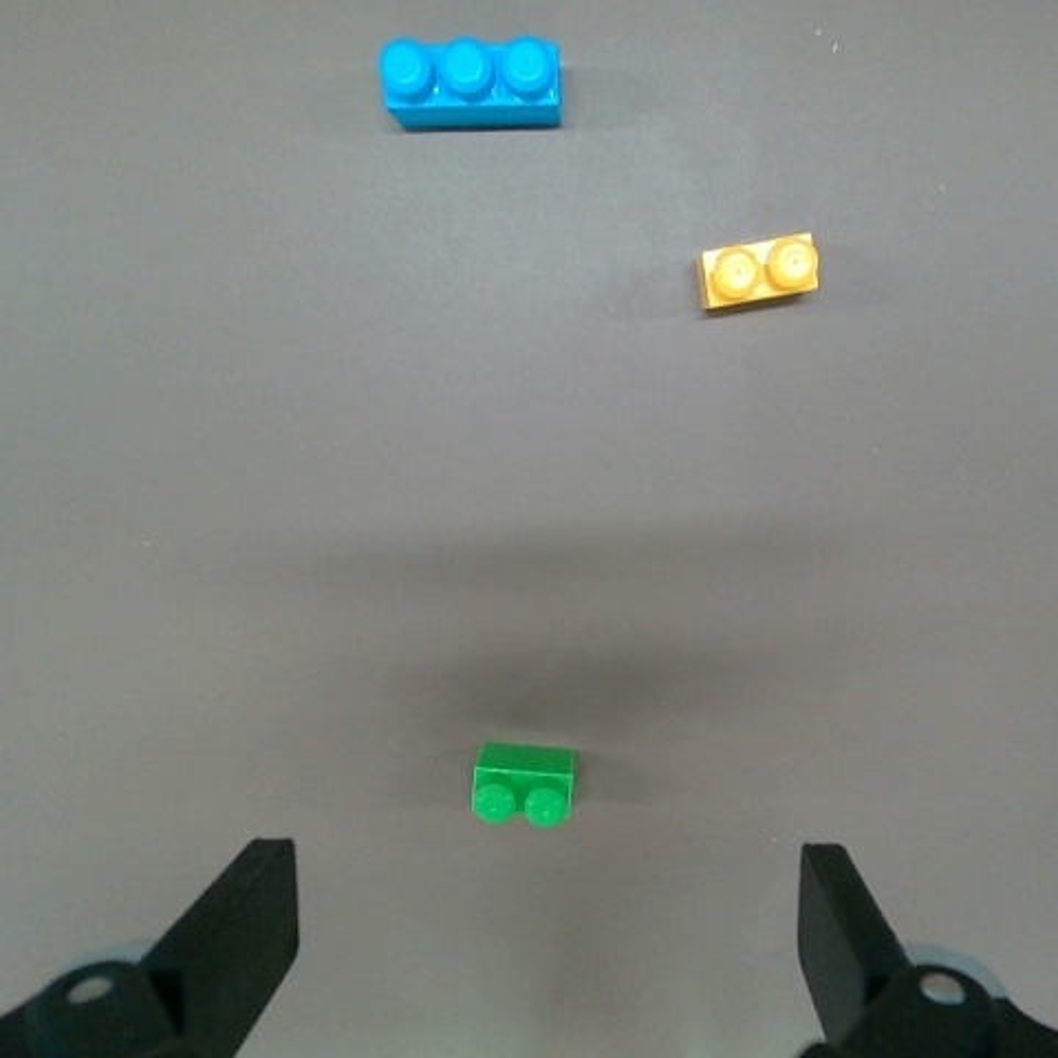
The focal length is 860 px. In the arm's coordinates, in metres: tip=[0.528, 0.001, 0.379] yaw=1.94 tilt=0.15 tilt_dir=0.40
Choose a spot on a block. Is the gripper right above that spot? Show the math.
Block: pixel (463, 82)
Where the gripper would land: (585, 495)
Offset right in the picture ≈ -0.057 m
Offset up in the picture ≈ 0.230 m
Picture right, in the arm's axes = (cos(yaw), sin(yaw)) = (cos(1.94), sin(1.94)) = (-0.361, 0.933)
Picture up, in the arm's axes = (-sin(yaw), cos(yaw)) = (-0.933, -0.361)
Move = offset right * picture right + offset up * picture up = -0.057 * (-0.361, 0.933) + 0.230 * (-0.933, -0.361) = (-0.194, -0.136) m
New position = tip + move = (0.528, 0.001) + (-0.194, -0.136) = (0.334, -0.135) m
Distance to move = sqrt((-0.194)^2 + (-0.136)^2) = 0.237 m
Lined up (within 0.02 m)? 0.237 >= 0.02, so no
